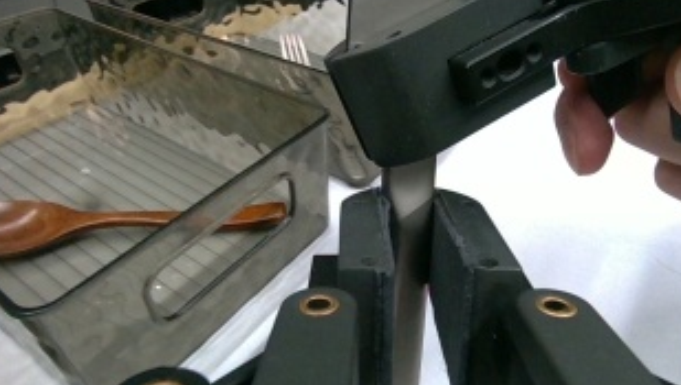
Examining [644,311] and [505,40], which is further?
[644,311]

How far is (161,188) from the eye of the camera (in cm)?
31.4

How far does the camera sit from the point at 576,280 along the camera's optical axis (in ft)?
0.823

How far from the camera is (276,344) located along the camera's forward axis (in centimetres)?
6.0

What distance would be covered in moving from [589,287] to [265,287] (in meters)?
0.172

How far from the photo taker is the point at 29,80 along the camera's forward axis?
1.188 ft

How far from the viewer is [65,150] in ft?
1.144

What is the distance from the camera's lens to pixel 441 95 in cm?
10.5

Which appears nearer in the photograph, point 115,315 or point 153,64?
point 115,315

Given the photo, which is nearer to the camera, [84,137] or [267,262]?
[267,262]

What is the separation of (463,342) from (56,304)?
0.134 m

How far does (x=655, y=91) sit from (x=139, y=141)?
32.2cm

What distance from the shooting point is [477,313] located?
0.075m

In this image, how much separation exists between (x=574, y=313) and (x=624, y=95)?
0.347 ft

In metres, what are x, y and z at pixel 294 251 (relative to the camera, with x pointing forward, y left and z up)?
(0.261, 0.025, -0.032)

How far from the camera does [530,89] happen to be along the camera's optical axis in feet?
0.356

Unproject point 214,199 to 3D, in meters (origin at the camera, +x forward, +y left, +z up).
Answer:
(0.192, 0.049, -0.003)

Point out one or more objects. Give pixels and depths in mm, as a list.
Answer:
- wooden spoon (31, 225): 267 mm
